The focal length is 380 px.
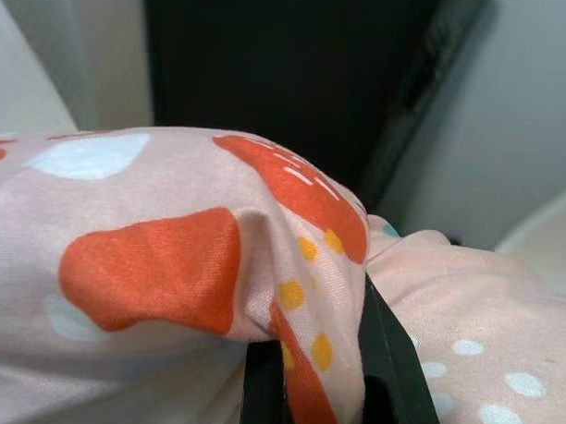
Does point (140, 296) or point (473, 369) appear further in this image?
point (473, 369)

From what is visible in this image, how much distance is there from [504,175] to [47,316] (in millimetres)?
953

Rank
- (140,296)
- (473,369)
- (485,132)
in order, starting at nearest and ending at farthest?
1. (140,296)
2. (473,369)
3. (485,132)

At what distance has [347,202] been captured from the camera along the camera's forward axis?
0.297 ft

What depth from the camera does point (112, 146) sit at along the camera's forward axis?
77mm

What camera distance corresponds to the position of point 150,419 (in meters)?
0.089

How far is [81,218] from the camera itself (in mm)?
63

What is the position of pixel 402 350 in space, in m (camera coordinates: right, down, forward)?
(0.022, 0.026, 0.069)

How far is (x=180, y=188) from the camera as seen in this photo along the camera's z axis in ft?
0.221

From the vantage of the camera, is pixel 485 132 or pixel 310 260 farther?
pixel 485 132

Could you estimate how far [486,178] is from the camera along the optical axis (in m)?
0.854

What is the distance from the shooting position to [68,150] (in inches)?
3.04

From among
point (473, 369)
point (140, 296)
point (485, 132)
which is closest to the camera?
point (140, 296)

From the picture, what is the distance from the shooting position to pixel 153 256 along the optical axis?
6.0 centimetres

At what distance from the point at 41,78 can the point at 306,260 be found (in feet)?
2.140

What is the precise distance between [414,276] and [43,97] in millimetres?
630

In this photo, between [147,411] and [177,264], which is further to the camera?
[147,411]

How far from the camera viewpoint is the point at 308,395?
6.0 centimetres

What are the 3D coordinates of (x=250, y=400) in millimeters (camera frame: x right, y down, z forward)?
(-5, 31, 61)

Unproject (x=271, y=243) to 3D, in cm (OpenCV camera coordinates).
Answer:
(-0.2, 0.5, 6.3)

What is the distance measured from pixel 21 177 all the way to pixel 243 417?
0.191 ft

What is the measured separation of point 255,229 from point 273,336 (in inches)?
0.75

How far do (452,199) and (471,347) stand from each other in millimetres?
898
